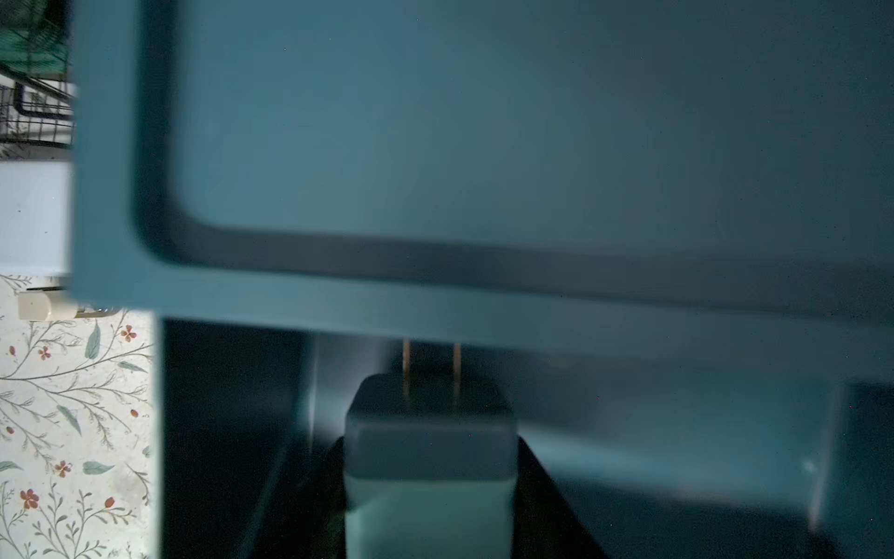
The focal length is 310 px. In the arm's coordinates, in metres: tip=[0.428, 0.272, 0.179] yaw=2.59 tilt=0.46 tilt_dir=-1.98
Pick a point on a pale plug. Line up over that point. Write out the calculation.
Pale plug: pixel (429, 465)
Where the gripper would land: (437, 454)
Offset right in the picture ~ -0.001 m
Offset up in the picture ~ 0.013 m, after correcting for the viewing angle (in raw pixels, the point is below the landing spot)
Picture right, in the arm's axes = (cos(yaw), sin(yaw)) = (cos(2.59), sin(2.59)) = (-0.852, 0.524)
Picture up, in the arm's axes = (-sin(yaw), cos(yaw)) = (-0.524, -0.852)
Move = offset right * picture right + offset up * picture up = -0.001 * (-0.852, 0.524) + 0.013 * (-0.524, -0.852) = (-0.006, -0.012) m
New position = tip + move = (0.428, 0.272) + (-0.006, -0.012) = (0.422, 0.260) m
Distance to move = sqrt((-0.006)**2 + (-0.012)**2) = 0.013 m
Already lined up (within 0.02 m)? 0.013 < 0.02, so yes
